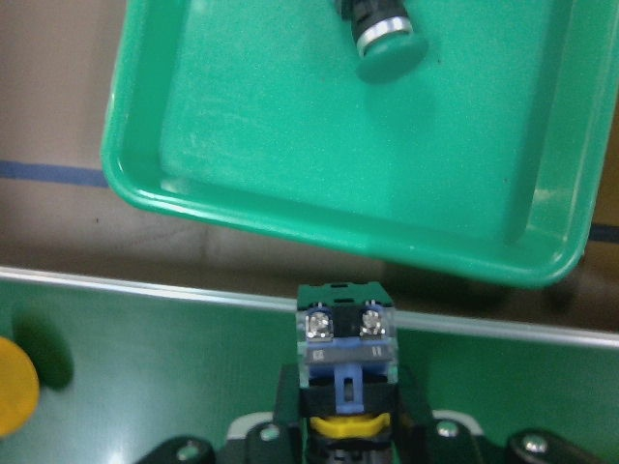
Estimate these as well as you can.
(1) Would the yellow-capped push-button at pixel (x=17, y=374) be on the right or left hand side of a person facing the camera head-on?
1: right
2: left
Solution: 1
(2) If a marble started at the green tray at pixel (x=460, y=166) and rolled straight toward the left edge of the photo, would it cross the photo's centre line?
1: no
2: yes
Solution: 2
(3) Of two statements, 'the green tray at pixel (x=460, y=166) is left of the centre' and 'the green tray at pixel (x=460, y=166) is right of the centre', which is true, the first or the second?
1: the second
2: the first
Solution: 1
